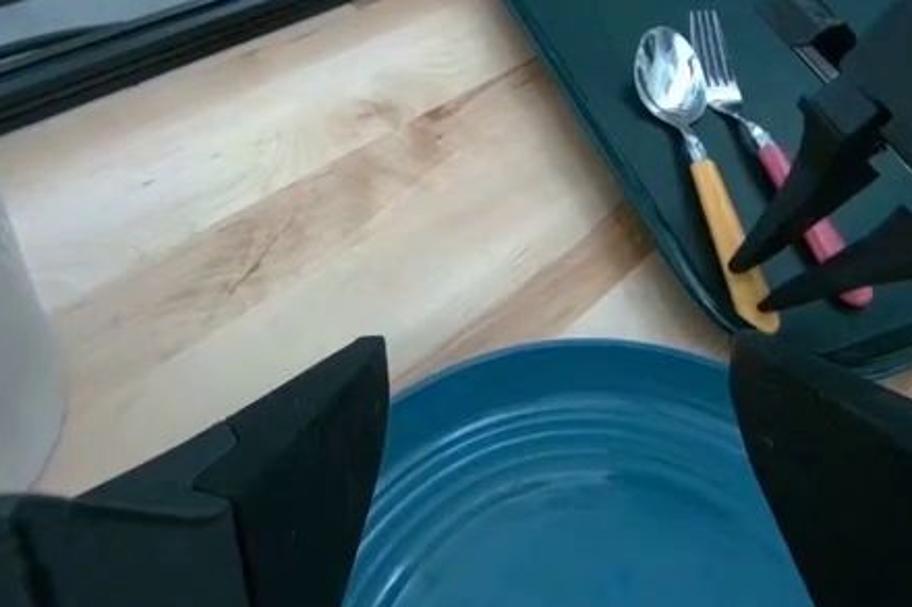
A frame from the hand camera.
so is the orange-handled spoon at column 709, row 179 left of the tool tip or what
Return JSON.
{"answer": false}
